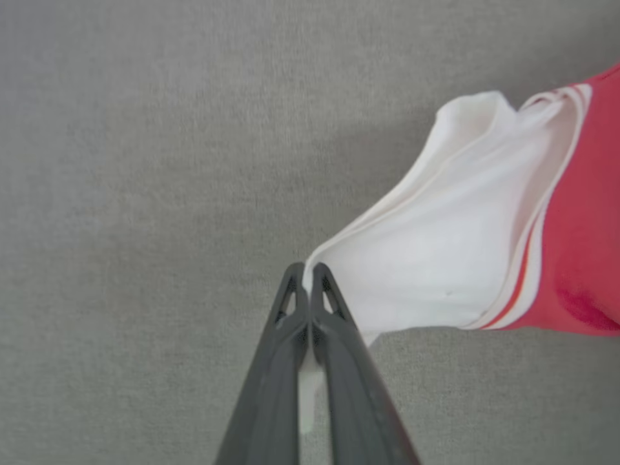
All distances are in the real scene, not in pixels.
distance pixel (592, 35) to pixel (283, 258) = 29 cm.
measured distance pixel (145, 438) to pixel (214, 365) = 6 cm.
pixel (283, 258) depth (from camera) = 20 cm.
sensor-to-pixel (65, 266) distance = 20 cm.
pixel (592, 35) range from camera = 24 cm.
